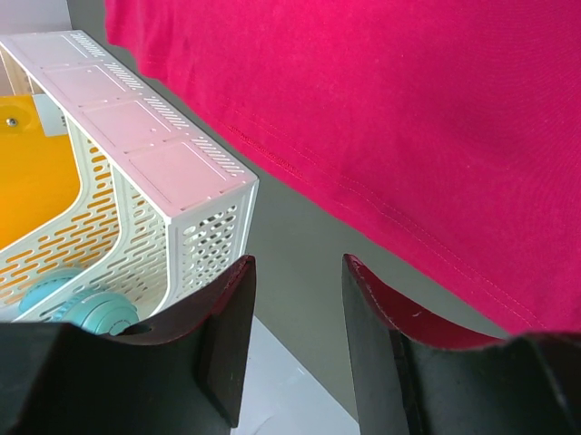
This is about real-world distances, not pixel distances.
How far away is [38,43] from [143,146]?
0.712 feet

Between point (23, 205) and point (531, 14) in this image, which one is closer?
point (531, 14)

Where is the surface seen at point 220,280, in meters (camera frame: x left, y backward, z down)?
(0.024, -0.114, 0.020)

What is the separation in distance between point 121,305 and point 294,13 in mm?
315

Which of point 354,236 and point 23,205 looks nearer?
point 354,236

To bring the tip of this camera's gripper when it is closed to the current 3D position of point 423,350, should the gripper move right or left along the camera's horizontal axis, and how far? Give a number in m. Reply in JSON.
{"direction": "right", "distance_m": 0.018}

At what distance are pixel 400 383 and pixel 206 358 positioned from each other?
4.0 centimetres

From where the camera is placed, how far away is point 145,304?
1.507 feet

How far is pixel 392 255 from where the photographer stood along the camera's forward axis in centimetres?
24.1

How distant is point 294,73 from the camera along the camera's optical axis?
233 mm

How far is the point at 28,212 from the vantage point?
390 mm

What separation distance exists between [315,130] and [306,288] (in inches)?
5.98

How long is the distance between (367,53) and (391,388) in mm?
177

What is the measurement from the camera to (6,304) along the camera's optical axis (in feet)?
1.296

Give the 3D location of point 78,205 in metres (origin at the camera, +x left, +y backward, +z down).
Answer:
(0.236, -0.384, -0.014)

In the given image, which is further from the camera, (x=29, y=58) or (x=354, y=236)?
(x=29, y=58)

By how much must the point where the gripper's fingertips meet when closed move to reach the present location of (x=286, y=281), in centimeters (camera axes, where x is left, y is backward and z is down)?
(0.9, -19.6, 4.3)

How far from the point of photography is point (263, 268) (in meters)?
0.364

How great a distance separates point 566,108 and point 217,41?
0.231 meters

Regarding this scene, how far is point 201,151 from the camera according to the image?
12.42 inches

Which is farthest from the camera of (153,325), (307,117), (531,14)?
(307,117)

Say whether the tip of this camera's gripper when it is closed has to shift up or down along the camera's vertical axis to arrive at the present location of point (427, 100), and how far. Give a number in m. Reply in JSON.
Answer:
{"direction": "up", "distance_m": 0.080}

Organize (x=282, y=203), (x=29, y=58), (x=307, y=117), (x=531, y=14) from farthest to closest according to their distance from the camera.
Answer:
(x=29, y=58) → (x=282, y=203) → (x=307, y=117) → (x=531, y=14)

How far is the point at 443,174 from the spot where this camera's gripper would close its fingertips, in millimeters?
99

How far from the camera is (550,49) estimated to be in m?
0.140

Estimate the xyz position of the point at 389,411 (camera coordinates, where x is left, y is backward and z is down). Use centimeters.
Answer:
(-2.0, -7.2, 4.0)

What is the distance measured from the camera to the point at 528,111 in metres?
0.153
